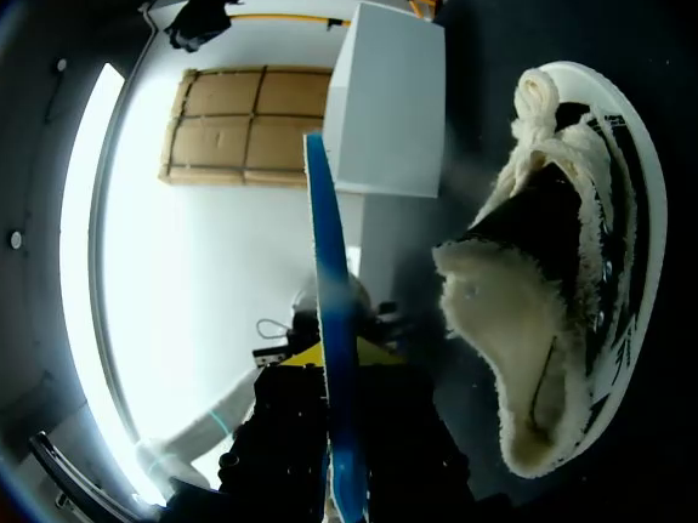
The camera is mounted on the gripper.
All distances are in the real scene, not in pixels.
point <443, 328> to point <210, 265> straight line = 149.8cm.
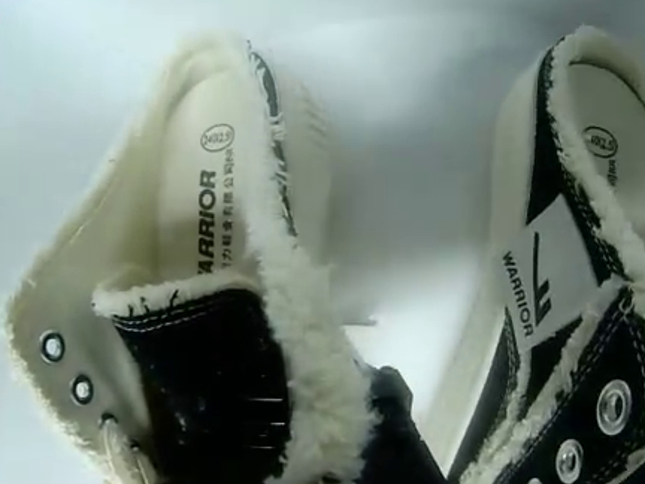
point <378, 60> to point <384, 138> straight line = 4.2cm.
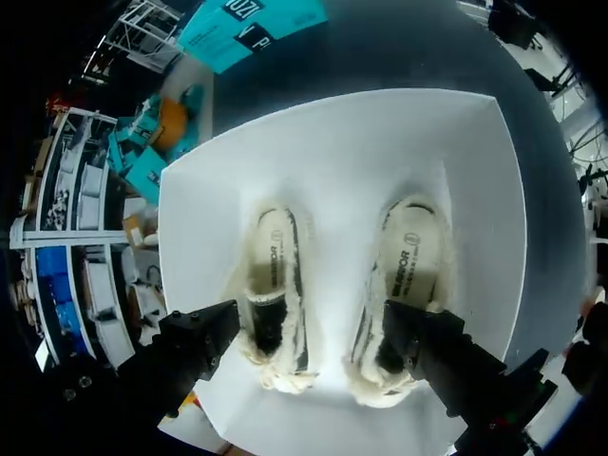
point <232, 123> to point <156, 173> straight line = 116.8cm.
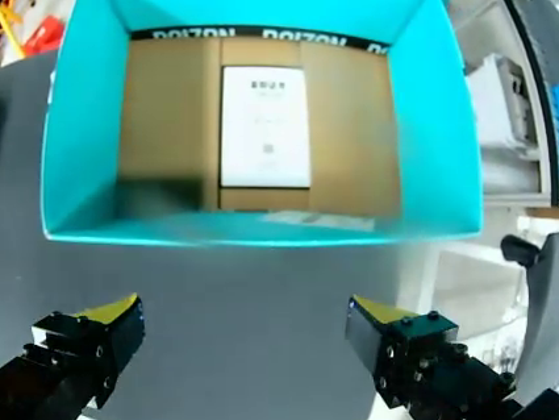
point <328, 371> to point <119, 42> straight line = 55.5cm.
